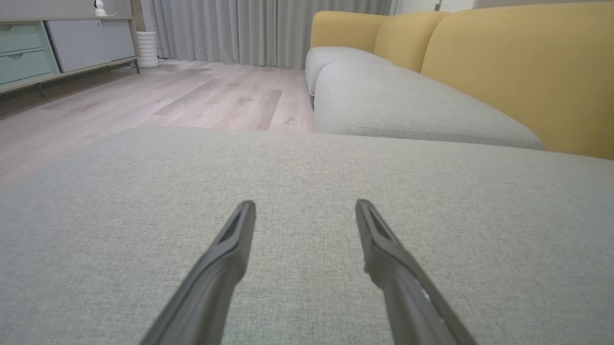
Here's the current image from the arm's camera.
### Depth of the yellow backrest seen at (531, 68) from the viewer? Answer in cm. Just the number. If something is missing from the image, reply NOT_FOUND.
76.6

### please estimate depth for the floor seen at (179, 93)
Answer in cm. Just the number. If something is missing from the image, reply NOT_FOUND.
197.1

